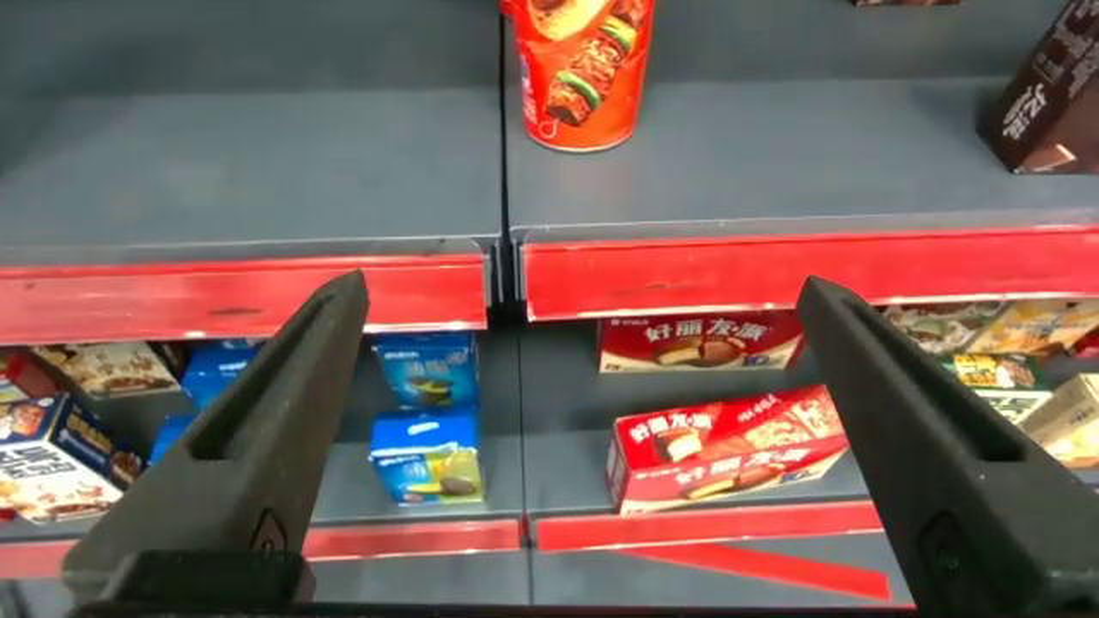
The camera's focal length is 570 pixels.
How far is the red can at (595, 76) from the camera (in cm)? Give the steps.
True span ≈ 7.3 cm
Opposite edges: (522, 76), (644, 76)
Apparent span = 644 - 522 = 122 px
Depth = focal length · true span / apparent span = 570 · 7.3 / 122 = 34.1 cm
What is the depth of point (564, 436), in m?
0.61
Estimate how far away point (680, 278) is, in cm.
33.4
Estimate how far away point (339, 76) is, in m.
0.38
